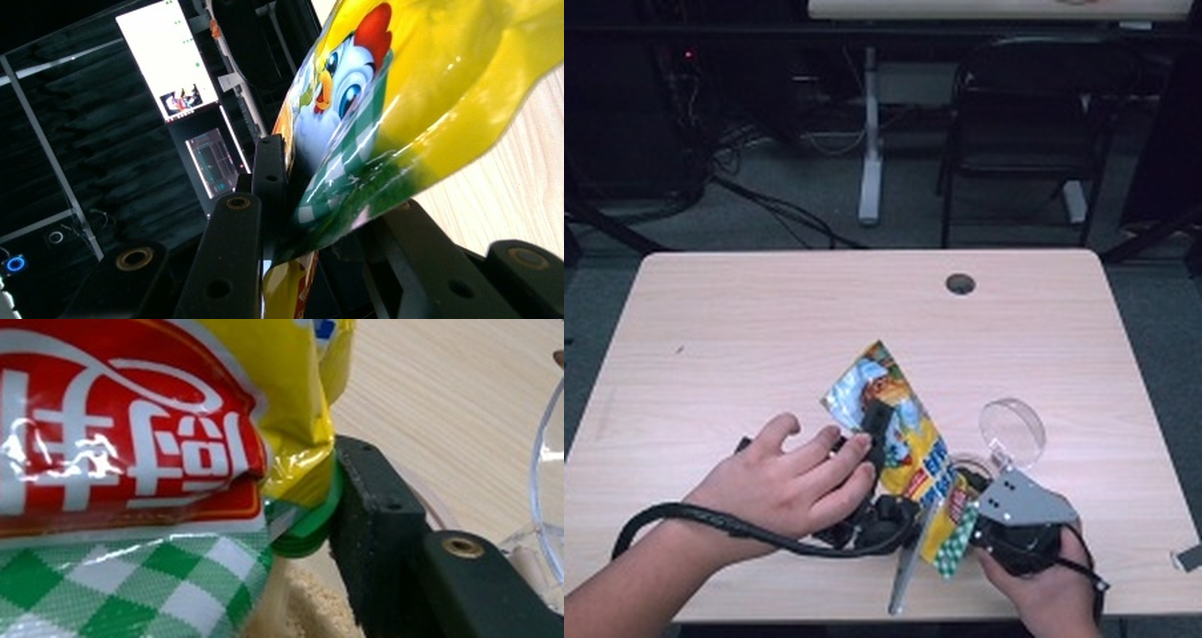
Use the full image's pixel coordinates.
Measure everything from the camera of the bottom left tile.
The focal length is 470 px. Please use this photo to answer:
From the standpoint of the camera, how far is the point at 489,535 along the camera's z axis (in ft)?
0.848

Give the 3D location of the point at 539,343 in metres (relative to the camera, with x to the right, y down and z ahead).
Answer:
(0.230, -0.122, 0.430)

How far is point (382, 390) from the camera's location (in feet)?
1.047

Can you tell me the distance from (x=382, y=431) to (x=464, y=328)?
7.29 inches

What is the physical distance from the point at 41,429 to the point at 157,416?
1.4 centimetres

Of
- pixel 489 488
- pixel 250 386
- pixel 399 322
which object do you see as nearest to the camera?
pixel 250 386

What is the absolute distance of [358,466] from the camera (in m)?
0.096

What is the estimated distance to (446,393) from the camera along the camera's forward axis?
33.7 centimetres

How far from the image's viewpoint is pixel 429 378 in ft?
1.133

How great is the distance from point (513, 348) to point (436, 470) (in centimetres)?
20.1

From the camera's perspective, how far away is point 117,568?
0.192 ft

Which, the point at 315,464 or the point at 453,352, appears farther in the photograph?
the point at 453,352

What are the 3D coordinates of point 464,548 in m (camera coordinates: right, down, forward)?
(0.030, 0.011, 0.080)

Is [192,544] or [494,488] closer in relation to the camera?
[192,544]

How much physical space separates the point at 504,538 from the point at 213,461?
238 millimetres

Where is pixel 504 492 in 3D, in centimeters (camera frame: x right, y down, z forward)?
(13.0, 0.8, 28.5)

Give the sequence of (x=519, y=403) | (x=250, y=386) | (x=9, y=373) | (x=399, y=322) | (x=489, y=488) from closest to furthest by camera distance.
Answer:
(x=9, y=373) → (x=250, y=386) → (x=489, y=488) → (x=519, y=403) → (x=399, y=322)

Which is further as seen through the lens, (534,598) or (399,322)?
(399,322)

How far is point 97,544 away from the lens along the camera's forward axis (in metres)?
0.059

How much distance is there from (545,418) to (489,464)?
19.5 centimetres

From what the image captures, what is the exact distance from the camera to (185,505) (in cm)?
6.3

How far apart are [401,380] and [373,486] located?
10.38 inches

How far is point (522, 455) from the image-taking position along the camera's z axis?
12.34 inches
